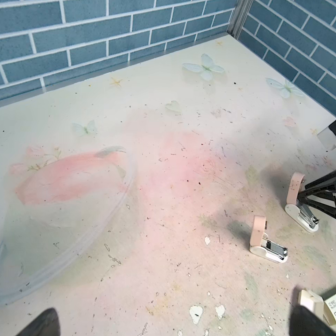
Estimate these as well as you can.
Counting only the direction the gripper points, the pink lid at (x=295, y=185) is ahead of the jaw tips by 30.3 centimeters.
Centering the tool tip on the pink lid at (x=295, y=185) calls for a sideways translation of 22.3 centimeters to the right.
